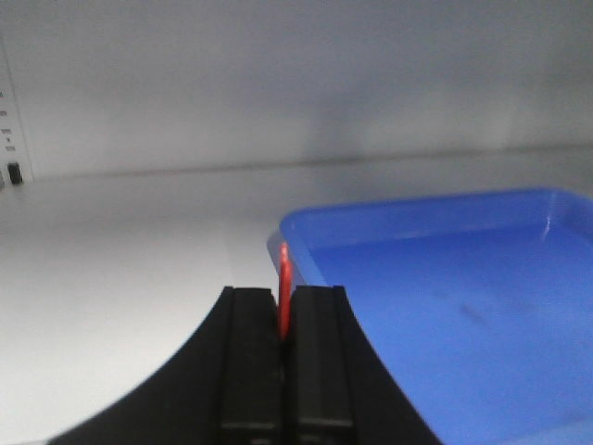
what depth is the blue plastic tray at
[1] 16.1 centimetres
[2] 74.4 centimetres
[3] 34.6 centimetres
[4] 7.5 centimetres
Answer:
[3] 34.6 centimetres
